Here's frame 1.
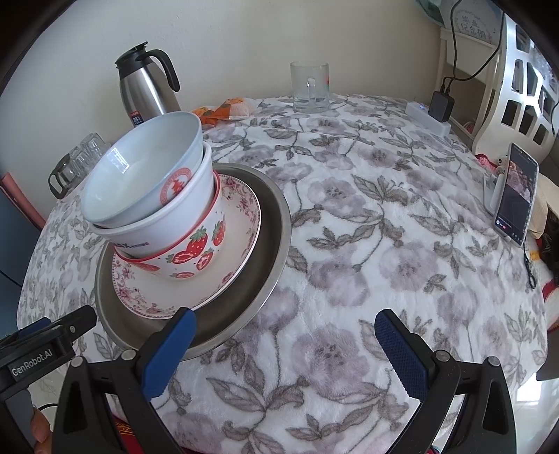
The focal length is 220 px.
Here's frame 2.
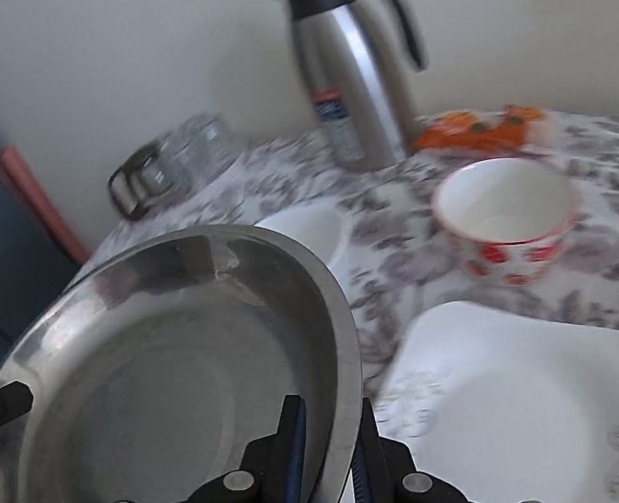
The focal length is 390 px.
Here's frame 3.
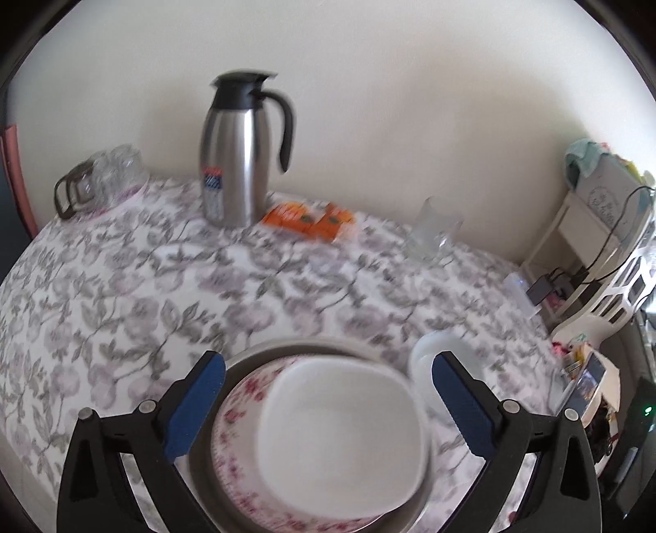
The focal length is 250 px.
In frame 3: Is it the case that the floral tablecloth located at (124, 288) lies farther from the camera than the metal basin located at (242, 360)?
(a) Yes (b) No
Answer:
a
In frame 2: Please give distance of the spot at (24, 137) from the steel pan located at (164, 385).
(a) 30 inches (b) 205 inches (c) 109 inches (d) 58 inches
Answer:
d
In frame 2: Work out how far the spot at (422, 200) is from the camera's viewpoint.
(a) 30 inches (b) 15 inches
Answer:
b
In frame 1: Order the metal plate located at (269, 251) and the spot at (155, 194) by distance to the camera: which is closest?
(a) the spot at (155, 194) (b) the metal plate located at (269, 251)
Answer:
a
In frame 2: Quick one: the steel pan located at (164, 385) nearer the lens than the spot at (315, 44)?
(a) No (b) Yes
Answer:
b
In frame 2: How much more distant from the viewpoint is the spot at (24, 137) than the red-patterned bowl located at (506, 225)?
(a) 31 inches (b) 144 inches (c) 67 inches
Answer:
a
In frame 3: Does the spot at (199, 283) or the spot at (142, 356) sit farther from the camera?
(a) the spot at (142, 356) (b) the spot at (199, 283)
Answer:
b
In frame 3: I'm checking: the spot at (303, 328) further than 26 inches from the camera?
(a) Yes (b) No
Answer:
b
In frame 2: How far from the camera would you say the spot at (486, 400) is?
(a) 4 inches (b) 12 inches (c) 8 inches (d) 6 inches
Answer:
c
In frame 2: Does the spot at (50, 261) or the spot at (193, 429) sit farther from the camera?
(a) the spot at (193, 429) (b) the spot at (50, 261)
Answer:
b
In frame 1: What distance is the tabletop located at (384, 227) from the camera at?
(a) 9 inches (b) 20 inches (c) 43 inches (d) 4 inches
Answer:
a
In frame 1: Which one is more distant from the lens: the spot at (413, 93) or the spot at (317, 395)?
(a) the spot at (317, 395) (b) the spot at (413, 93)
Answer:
b
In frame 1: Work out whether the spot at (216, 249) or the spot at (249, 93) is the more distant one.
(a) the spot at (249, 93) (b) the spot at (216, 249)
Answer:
a
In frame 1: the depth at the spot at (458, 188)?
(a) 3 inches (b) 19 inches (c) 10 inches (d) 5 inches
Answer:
c
